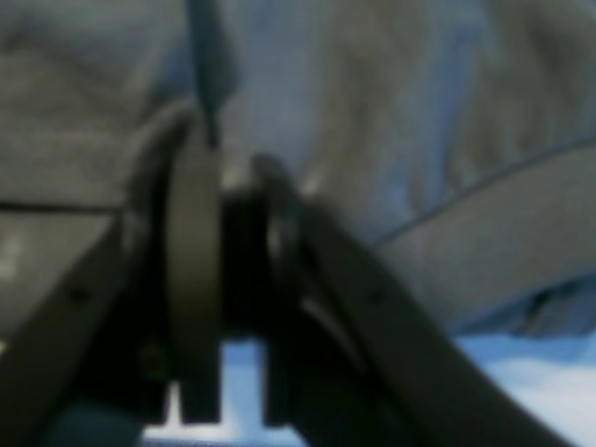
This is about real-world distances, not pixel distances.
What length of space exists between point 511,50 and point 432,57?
16mm

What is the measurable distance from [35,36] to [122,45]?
1.8cm

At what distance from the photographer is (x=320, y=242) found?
0.305ft

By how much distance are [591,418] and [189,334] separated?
85 millimetres

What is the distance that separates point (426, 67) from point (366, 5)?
0.019 metres

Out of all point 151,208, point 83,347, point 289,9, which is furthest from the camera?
point 289,9

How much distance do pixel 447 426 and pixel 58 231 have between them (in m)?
0.086

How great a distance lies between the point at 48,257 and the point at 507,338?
0.089 metres

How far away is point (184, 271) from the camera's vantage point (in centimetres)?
8.9

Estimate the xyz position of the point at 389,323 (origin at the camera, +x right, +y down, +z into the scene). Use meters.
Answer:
(0.011, 0.012, 0.078)

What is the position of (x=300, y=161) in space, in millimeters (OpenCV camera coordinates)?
(0, -12, 125)

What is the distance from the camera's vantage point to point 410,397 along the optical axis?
0.066 m

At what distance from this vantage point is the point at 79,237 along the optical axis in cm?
12.0

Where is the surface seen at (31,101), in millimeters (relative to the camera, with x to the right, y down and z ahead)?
(-54, -25, 125)

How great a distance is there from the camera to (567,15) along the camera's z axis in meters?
0.134

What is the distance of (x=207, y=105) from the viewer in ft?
0.426

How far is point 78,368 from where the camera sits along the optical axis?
0.068 metres

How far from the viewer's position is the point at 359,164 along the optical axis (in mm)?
125

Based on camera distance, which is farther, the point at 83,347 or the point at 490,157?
the point at 490,157

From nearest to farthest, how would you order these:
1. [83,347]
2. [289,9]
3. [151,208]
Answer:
[83,347], [151,208], [289,9]

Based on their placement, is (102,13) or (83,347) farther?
(102,13)

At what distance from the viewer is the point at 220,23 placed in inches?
5.17

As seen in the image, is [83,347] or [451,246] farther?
[451,246]
